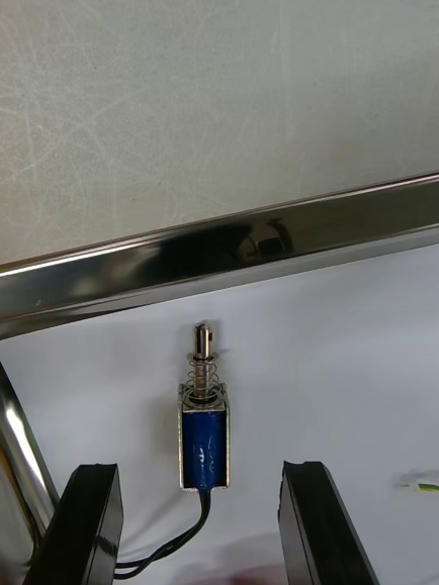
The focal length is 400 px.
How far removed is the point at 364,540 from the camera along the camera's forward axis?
151 millimetres

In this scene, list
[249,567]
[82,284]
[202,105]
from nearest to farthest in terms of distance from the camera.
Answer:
[82,284], [202,105], [249,567]

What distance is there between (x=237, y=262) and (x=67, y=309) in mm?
40

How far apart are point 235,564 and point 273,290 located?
10.7cm

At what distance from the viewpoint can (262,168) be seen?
0.112m

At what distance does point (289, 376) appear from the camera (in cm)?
12.8

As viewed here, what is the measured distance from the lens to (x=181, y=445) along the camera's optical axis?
11.8cm

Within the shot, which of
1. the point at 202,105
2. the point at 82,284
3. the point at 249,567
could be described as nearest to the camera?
the point at 82,284

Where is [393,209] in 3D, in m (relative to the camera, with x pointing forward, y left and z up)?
(0.087, -0.038, 0.018)

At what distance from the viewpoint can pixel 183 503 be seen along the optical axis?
139 mm

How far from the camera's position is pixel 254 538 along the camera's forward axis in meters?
0.146

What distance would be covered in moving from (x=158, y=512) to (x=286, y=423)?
56mm

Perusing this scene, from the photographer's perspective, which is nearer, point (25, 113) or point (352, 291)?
point (25, 113)

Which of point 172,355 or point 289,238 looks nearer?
point 289,238

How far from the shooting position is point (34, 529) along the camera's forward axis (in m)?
0.130

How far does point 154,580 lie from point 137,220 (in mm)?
134

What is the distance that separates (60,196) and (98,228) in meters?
0.014

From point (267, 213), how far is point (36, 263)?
5.1 centimetres

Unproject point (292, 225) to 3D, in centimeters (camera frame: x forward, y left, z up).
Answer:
(8.6, -1.6, 1.4)

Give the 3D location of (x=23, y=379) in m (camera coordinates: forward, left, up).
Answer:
(0.120, 0.061, -0.027)

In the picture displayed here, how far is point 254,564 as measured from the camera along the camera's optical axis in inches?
5.89

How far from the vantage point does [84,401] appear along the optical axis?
125mm
